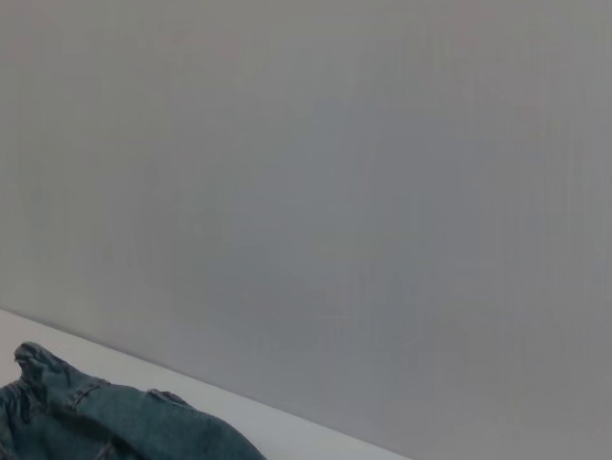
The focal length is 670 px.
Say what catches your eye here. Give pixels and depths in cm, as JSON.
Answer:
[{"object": "shorts", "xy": [92, 451], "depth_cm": 45.8}]

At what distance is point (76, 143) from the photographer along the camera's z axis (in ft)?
2.065

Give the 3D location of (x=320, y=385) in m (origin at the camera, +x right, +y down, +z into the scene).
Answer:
(0.011, 0.120, 0.511)

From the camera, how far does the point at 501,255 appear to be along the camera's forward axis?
0.394 m

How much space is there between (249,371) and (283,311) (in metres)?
0.075

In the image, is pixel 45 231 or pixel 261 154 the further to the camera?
pixel 45 231

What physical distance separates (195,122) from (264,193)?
0.082 m

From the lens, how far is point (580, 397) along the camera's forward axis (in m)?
0.386

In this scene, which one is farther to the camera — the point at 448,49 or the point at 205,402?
the point at 205,402

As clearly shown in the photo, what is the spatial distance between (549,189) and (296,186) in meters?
0.179

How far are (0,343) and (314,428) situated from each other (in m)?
0.392

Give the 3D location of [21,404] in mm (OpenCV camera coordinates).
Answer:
(-207, 127, 493)

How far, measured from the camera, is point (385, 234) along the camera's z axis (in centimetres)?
44.0

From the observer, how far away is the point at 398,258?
0.439 metres

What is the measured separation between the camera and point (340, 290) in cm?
47.6

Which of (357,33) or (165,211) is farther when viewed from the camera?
(165,211)

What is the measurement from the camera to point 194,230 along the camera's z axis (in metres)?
0.558

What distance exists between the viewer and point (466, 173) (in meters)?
0.395
